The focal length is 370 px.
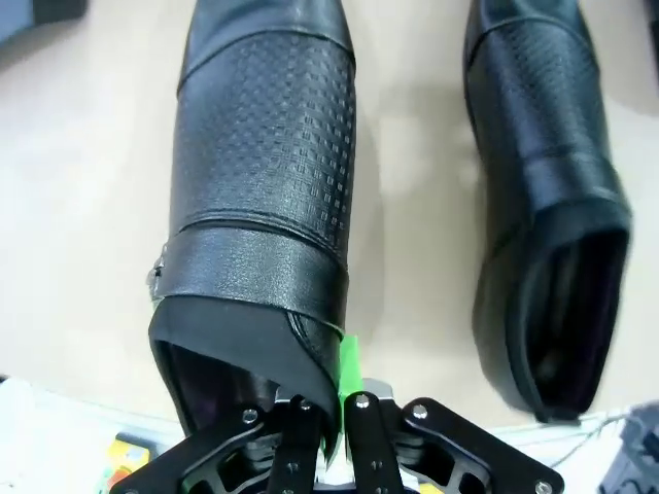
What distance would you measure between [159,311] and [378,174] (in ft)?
0.505

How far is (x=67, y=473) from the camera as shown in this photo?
1.436 ft

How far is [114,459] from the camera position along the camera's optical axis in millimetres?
464

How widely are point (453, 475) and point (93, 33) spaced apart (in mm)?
327

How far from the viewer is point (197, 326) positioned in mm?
92

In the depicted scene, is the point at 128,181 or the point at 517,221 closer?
the point at 517,221

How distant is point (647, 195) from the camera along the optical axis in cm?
19.5

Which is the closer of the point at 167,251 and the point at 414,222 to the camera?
the point at 167,251

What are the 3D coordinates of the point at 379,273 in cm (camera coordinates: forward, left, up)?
(23.5, -3.1, -1.2)

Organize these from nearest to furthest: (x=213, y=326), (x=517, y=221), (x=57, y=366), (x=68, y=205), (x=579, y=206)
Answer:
(x=213, y=326), (x=579, y=206), (x=517, y=221), (x=68, y=205), (x=57, y=366)

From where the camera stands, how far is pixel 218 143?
0.109 m

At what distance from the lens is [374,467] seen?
0.261ft

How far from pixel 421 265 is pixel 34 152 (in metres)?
0.321

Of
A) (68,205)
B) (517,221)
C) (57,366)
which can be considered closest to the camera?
(517,221)

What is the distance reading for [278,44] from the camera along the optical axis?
4.36 inches

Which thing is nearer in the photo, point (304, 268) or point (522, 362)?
point (304, 268)

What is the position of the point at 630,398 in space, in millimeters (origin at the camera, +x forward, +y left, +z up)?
(247, -277, -133)

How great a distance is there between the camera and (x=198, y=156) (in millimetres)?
112

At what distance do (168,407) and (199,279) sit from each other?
266 mm

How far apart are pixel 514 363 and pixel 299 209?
12.5 cm

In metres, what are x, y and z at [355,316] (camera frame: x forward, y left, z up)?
(0.247, -0.016, -0.041)

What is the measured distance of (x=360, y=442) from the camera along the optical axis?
3.49 inches

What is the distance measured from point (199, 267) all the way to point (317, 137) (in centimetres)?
5.2
